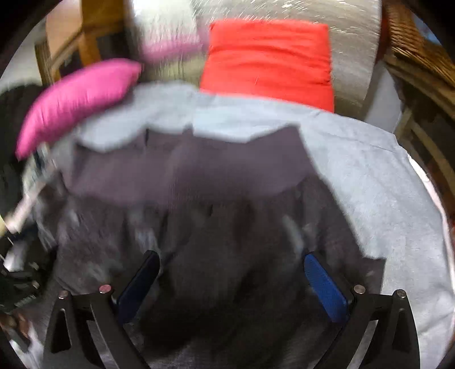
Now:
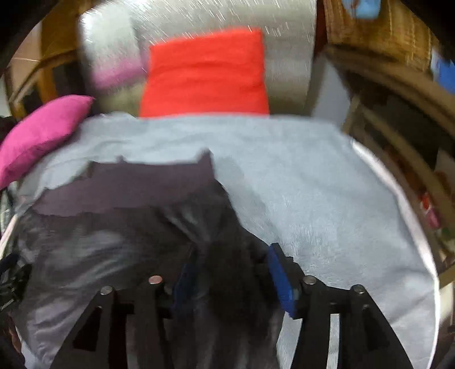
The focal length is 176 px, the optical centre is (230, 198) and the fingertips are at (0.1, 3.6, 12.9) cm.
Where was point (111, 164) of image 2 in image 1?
[174, 136]
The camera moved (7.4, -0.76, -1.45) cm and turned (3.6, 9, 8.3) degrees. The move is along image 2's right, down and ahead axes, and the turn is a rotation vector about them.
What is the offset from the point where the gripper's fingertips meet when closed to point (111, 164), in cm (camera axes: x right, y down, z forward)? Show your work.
Same point in image 1: (174, 136)
Lens distortion: too large to triangulate
Depth ≈ 25.0 cm
Right of the camera ≈ -20.6 cm
Down from the camera ≈ -5.9 cm
From the fingertips = (right, down, depth) − fingertips = (-20.6, -5.9, 25.0) − (0.1, 3.6, 12.9) = (-20.7, -9.5, 12.1) cm
Between the fingers? no
